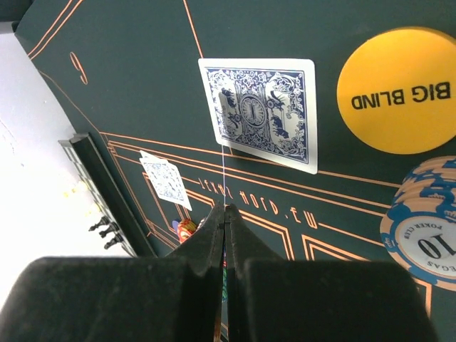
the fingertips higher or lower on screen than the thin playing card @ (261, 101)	Lower.
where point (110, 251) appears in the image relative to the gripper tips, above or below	Below.
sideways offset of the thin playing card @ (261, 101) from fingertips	0.021 m to the right.
